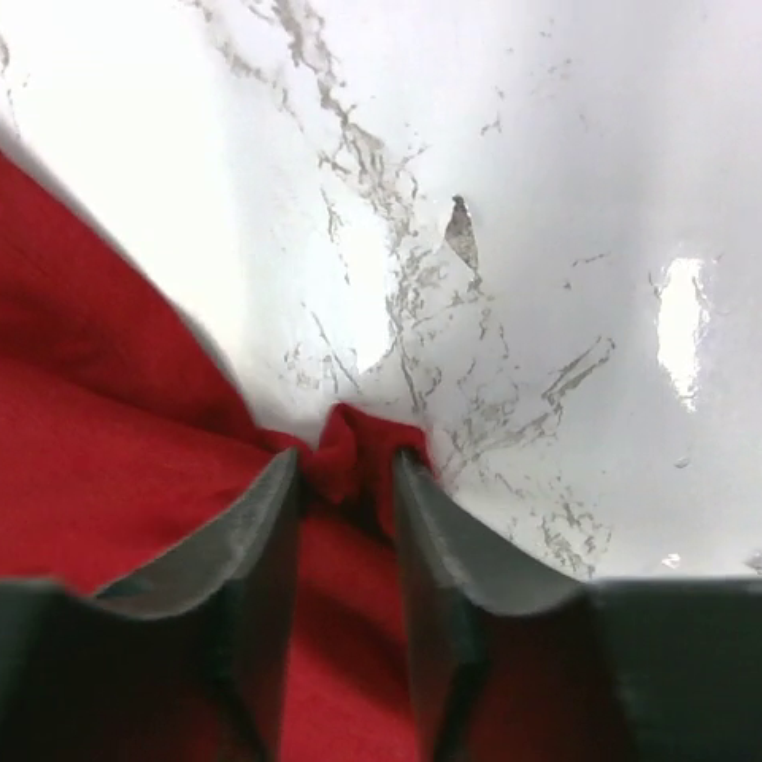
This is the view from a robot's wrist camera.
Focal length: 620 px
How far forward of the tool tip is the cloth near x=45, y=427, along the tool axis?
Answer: About 1.8 centimetres.
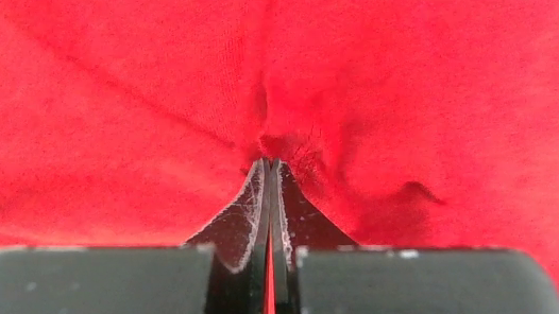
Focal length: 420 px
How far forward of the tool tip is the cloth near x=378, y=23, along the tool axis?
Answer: About 3.3 centimetres.
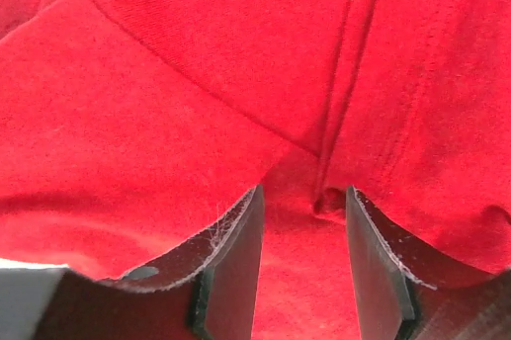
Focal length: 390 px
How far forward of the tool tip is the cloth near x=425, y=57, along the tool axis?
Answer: About 2.8 centimetres.
